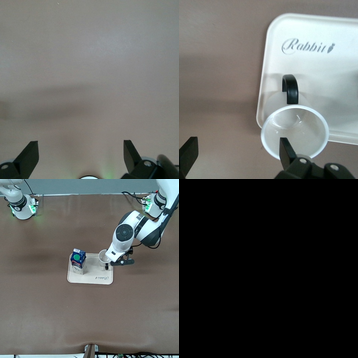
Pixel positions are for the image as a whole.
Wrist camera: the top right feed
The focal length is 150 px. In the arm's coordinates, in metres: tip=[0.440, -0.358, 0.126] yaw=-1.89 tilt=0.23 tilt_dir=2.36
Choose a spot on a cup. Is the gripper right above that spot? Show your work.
Cup: at (295, 130)
Where the gripper would land: (249, 102)
Offset right in the image ≈ 0.093 m
Offset up in the image ≈ -0.053 m
Image right, in the arm's axes = (cos(yaw), sin(yaw)) = (cos(-1.89), sin(-1.89)) = (-0.314, -0.949)
Image up, in the arm's axes = (-sin(yaw), cos(yaw)) = (0.949, -0.314)
Move = offset right × image right + offset up × image up = 0.093 × (-0.314, -0.949) + (-0.053) × (0.949, -0.314) = (-0.079, -0.072) m
New position = tip + move = (0.440, -0.358) + (-0.079, -0.072) = (0.361, -0.430) m
Length of the move = √((-0.079)² + (-0.072)²) = 0.107 m
Lined up (within 0.02 m)? 0.107 ≥ 0.02, so no
